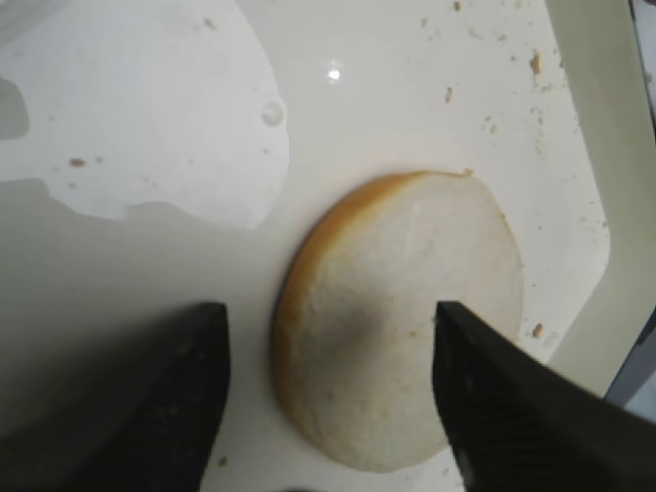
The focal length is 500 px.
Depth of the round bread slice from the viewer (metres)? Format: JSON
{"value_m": 0.138}
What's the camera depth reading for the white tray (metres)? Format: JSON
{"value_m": 0.111}
